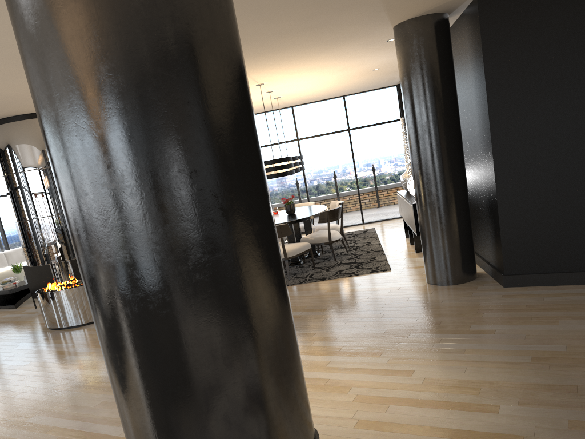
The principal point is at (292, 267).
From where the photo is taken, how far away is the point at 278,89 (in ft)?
26.1

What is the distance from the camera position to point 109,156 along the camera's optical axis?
1.92 m

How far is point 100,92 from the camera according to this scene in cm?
187

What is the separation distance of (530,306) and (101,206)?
3797mm

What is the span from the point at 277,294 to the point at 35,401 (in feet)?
10.4

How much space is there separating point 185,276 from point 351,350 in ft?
7.96

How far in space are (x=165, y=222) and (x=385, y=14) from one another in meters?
3.64

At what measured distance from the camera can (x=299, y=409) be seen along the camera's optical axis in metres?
2.39

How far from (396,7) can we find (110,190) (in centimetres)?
356

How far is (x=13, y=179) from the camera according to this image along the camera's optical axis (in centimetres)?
629

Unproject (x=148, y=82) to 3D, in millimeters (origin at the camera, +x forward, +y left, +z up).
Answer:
(1888, 540, 693)

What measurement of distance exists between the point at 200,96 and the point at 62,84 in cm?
50

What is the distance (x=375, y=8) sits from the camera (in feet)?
14.3

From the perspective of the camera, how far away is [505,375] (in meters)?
3.30

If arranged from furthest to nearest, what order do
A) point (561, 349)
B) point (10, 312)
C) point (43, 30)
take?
point (10, 312), point (561, 349), point (43, 30)

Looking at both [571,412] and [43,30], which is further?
[571,412]

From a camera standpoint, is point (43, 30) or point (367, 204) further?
point (367, 204)

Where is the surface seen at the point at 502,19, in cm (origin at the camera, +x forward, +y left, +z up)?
(447, -186, 220)

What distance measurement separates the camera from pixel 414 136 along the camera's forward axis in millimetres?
5259

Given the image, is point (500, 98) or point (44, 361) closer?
point (500, 98)

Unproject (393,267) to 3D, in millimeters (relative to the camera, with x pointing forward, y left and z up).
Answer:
(6728, -1353, 8)

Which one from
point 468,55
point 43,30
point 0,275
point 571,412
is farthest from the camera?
point 0,275

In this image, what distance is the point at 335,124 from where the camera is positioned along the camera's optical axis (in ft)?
35.0
